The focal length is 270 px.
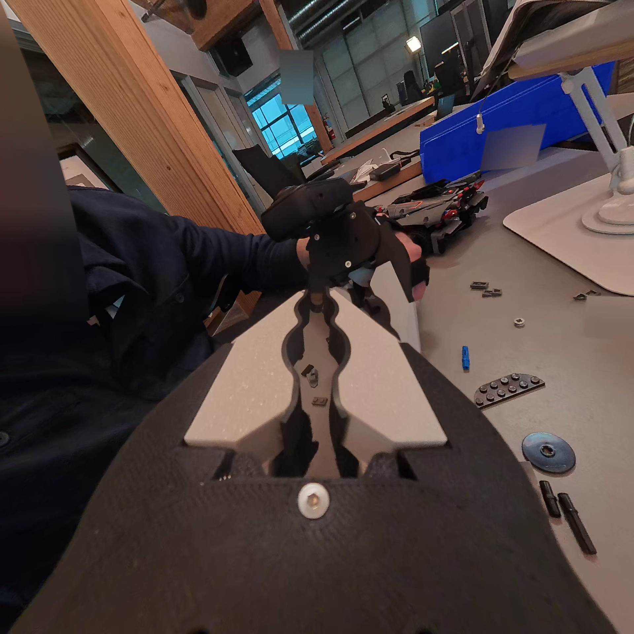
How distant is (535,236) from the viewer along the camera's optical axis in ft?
1.02

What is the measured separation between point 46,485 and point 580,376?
1.371ft

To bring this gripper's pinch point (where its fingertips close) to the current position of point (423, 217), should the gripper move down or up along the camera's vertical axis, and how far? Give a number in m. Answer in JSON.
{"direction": "up", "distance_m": 0.121}

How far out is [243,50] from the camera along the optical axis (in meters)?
4.76

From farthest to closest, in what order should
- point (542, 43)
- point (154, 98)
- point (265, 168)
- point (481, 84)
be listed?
point (265, 168) > point (154, 98) > point (481, 84) > point (542, 43)

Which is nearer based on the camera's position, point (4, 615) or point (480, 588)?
point (480, 588)

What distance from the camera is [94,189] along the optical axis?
386 millimetres

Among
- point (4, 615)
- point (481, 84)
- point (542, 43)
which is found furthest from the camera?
point (481, 84)

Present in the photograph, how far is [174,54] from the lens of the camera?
11.212 ft

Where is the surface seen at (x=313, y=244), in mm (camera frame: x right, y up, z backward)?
(-3, 72, -263)

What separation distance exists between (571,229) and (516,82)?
53.0cm

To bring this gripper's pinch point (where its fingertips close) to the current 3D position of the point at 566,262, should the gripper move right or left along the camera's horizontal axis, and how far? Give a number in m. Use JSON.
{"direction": "right", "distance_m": 0.242}

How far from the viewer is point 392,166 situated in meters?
0.75

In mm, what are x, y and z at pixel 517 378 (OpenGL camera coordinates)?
(148, -46, -196)

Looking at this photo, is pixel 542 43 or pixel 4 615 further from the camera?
pixel 4 615

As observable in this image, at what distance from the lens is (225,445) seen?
0.206 feet

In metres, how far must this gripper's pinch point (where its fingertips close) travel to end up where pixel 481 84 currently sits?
0.47

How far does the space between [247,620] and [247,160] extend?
1659 mm

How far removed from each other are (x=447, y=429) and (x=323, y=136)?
17.859ft

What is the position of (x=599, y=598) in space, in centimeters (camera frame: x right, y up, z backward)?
(12.1, -12.1, -11.4)

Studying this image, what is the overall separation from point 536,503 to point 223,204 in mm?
864

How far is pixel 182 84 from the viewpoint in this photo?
11.741ft

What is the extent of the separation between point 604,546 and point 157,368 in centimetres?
41.3

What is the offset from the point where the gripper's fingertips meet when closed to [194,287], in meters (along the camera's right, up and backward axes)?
(-0.206, 0.034, -0.293)

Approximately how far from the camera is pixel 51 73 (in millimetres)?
2521

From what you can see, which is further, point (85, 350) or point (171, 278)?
point (171, 278)

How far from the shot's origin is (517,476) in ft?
0.19
